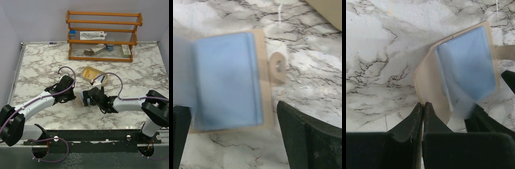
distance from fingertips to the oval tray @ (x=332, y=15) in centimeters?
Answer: ~12.0 cm
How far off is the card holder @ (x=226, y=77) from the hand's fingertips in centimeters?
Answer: ~2.9 cm
